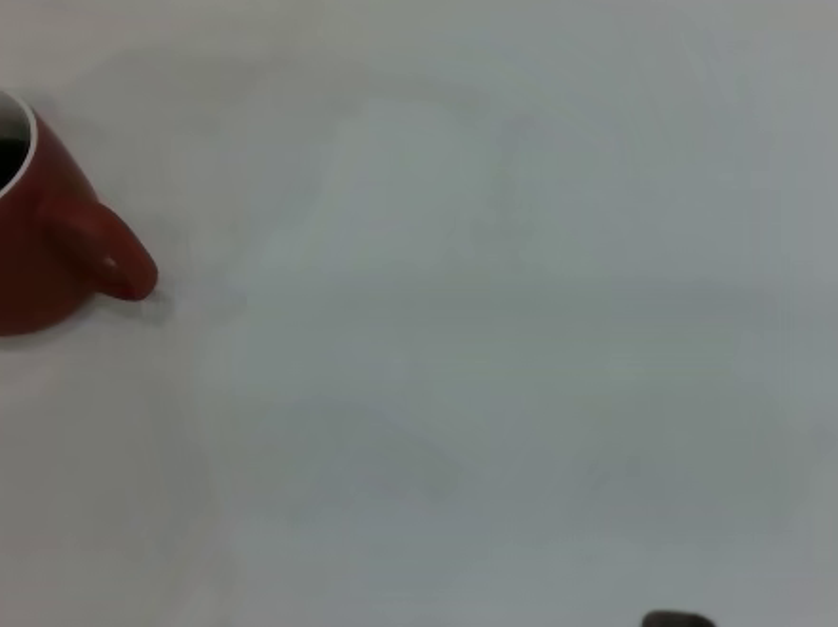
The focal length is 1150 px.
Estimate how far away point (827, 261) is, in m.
0.570
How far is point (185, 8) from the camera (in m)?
0.656
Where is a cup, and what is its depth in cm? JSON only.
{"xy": [2, 268], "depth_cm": 50.5}
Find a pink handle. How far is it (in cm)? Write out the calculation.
Location: (86, 230)
Edges: (57, 197), (147, 295)
Span in pixels = sqrt((147 - 57)^2 + (295 - 197)^2) = 133 px
True span ≈ 5.9 cm
Distance = focal length * true span / span in pixels = 1150 * 5.9 / 133 = 51.0 cm
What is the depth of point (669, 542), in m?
0.497
